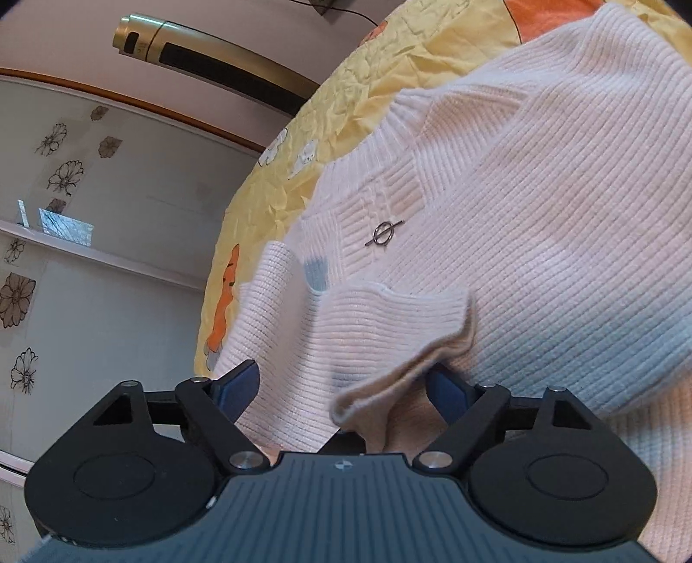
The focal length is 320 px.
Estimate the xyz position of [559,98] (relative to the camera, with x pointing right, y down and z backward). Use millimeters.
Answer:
(109, -97, -113)

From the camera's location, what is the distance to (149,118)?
3.582 ft

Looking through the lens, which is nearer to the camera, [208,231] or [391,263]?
[391,263]

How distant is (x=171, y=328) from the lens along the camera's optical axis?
3.042 ft

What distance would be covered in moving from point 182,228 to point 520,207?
1137 millimetres

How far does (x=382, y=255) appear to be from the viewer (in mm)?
225

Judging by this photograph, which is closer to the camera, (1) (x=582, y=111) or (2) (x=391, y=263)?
(1) (x=582, y=111)

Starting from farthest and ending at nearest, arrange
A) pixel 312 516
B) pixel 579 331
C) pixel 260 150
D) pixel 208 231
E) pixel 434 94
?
pixel 260 150, pixel 208 231, pixel 434 94, pixel 579 331, pixel 312 516

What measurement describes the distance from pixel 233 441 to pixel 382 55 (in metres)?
0.41

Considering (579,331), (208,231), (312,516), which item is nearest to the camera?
(312,516)

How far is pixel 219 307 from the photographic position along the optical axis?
0.56m

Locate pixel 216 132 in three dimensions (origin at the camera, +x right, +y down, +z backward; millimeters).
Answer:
(-582, -733, -1275)

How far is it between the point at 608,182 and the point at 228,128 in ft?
5.05

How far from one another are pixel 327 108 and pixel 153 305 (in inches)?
32.84

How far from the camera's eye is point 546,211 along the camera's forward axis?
4.99 inches

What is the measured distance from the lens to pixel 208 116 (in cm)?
121.9

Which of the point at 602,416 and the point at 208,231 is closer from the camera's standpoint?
the point at 602,416

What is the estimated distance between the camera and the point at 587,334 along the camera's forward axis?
0.10m

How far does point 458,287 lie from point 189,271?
1.03m

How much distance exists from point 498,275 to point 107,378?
100.2cm

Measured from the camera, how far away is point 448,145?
192 mm

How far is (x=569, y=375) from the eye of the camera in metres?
0.10

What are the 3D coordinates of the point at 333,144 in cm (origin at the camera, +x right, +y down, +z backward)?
(-1.1, -16.9, -34.5)
